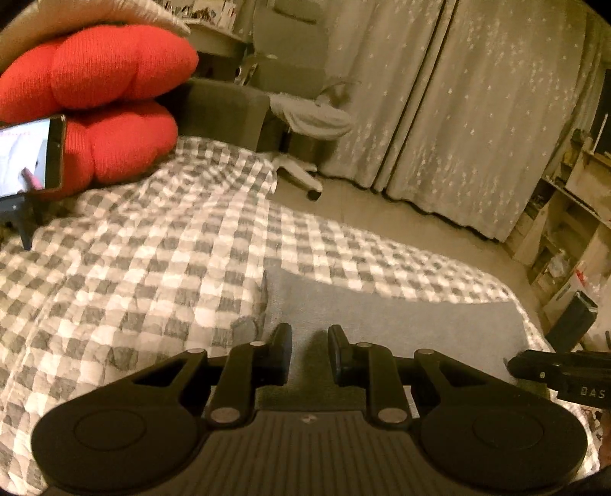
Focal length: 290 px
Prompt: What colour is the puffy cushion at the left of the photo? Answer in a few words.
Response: Bright red

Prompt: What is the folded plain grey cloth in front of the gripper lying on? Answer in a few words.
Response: A checked bed cover

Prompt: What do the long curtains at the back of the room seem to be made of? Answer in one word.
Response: Fabric

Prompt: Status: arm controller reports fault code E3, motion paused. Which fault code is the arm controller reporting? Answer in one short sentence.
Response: The arm controller is reporting fault code E3.

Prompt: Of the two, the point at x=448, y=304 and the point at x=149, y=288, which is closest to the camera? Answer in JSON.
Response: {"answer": "point at x=149, y=288"}

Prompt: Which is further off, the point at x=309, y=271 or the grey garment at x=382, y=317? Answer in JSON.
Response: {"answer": "point at x=309, y=271"}

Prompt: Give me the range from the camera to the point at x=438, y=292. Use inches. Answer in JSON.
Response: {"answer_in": 13.0}

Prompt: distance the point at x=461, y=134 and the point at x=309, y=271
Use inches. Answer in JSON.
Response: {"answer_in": 72.5}

